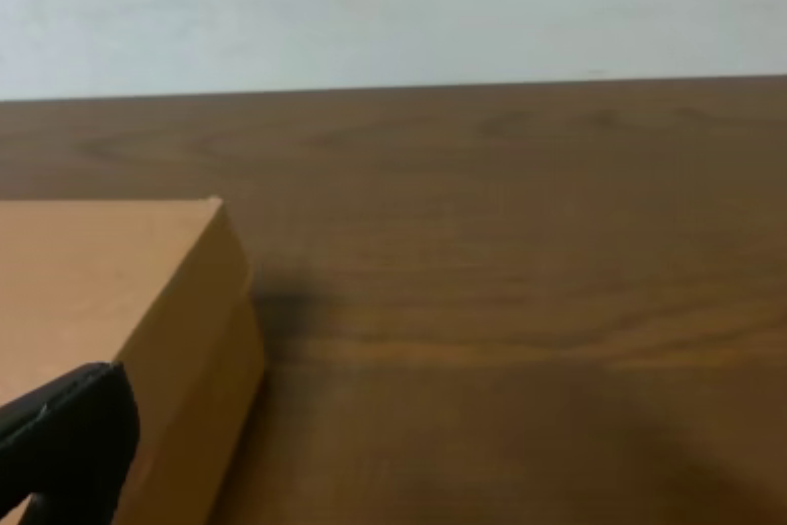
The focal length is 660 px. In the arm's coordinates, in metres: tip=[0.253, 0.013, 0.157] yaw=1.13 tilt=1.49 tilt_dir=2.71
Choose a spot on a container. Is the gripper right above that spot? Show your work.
Container: at (13, 315)
Spot straight below the gripper: below the image
Offset right in the image ≈ -0.154 m
Offset up in the image ≈ 0.102 m
Image right, in the arm's axes = (cos(yaw), sin(yaw)) = (cos(1.13), sin(1.13)) = (0.427, 0.904)
Image up, in the arm's axes = (-sin(yaw), cos(yaw)) = (-0.904, 0.427)
Move = offset right * image right + offset up * image up = -0.154 * (0.427, 0.904) + 0.102 * (-0.904, 0.427) = (-0.158, -0.096) m
Goal = tip + move = (0.253, 0.013) + (-0.158, -0.096) = (0.095, -0.083) m
Distance to move = sqrt((-0.158)^2 + (-0.096)^2) = 0.185 m
Lined up (within 0.02 m)? 0.185 >= 0.02, so no
